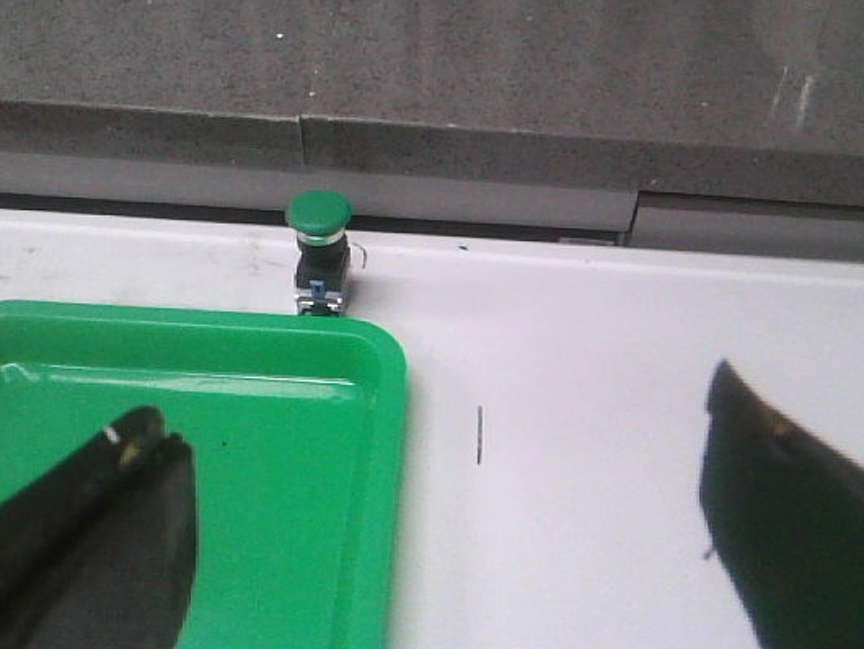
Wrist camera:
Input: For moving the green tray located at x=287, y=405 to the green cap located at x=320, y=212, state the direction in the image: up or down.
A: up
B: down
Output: A
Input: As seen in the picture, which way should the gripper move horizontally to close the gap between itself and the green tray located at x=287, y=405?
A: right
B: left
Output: B
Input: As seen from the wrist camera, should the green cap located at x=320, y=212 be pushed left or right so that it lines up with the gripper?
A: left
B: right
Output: B
